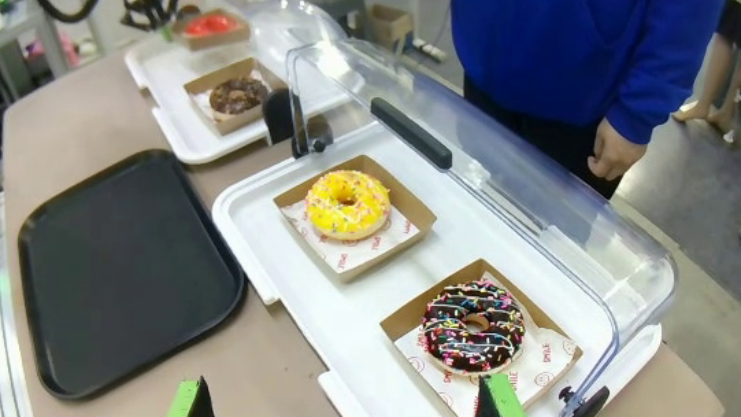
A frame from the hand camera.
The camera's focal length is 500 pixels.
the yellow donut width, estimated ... 9.2 cm
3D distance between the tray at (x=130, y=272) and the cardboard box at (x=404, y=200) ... 33.6 cm
